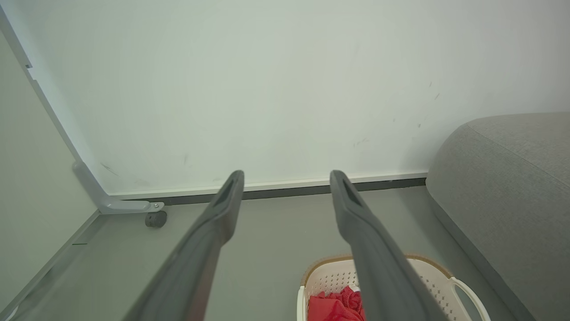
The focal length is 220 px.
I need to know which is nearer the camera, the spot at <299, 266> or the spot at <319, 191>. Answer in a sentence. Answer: In the depth comparison of the spot at <299, 266> and the spot at <319, 191>, the closer one is the spot at <299, 266>.
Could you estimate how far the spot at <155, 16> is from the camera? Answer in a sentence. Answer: The spot at <155, 16> lies at roughly 46.2 centimetres from the camera.
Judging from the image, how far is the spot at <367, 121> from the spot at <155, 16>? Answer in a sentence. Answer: From the spot at <367, 121> to the spot at <155, 16> it is 60.2 centimetres.
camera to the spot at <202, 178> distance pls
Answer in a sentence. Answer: Looking through the camera, the spot at <202, 178> is about 70.3 centimetres away.
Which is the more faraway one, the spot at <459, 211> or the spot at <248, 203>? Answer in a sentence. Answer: Seen from the camera, of the spot at <459, 211> and the spot at <248, 203> the further one is the spot at <248, 203>.
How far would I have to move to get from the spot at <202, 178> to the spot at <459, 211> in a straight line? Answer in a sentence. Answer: The real-world distance between the spot at <202, 178> and the spot at <459, 211> is approximately 72.9 centimetres.
